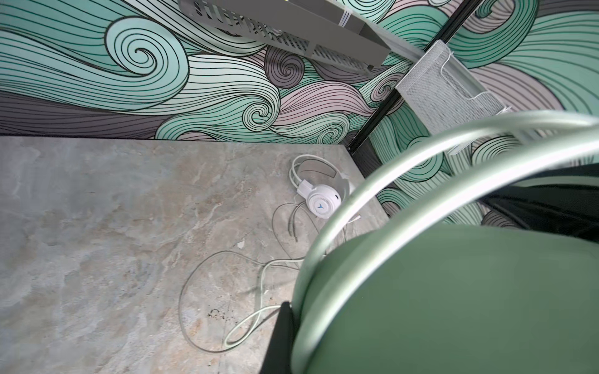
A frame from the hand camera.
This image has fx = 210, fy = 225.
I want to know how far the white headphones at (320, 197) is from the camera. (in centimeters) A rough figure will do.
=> About 58 cm
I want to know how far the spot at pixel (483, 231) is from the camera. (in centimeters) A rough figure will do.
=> About 8 cm
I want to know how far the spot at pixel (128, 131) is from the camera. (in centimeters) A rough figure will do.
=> About 52 cm
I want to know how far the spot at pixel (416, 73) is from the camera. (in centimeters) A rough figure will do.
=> About 64 cm
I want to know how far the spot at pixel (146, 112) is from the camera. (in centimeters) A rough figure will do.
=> About 51 cm
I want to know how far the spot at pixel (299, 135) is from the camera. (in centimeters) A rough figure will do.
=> About 79 cm
